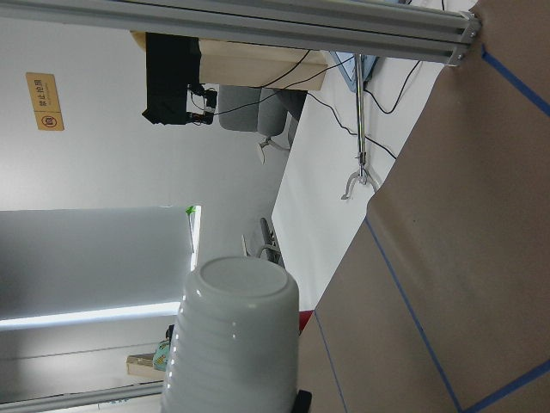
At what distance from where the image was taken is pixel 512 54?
0.497m

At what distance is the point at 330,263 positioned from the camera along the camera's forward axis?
125.5 centimetres

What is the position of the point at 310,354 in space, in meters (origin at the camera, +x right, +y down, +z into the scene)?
(0.102, 0.437, 1.168)

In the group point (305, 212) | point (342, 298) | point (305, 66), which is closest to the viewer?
point (342, 298)

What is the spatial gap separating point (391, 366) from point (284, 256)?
0.938 m

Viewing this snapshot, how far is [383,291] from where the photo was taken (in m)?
0.794

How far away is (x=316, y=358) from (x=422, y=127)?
740mm

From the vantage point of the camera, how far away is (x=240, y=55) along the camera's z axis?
3.861 ft

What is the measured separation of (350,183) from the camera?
111.8 cm

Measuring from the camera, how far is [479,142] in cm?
55.3

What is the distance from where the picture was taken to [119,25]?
43.1 cm

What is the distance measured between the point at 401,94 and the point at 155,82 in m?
0.704

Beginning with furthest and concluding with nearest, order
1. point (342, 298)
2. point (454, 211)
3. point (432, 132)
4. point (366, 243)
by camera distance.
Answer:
point (342, 298) → point (366, 243) → point (432, 132) → point (454, 211)

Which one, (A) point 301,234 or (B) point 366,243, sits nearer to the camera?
(B) point 366,243

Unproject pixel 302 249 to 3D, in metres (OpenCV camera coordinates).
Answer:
(0.098, 0.164, 1.488)

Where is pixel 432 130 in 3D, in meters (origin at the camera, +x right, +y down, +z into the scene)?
(0.253, -0.121, 0.642)

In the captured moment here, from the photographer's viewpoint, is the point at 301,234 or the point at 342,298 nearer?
the point at 342,298

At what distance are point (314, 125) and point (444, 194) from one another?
79.1 cm

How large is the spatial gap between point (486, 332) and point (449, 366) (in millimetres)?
106

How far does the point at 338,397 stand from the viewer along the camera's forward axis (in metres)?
1.005

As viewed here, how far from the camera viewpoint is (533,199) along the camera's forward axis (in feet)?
1.561

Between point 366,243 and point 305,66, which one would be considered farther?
point 305,66

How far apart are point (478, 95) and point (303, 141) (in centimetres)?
91.6
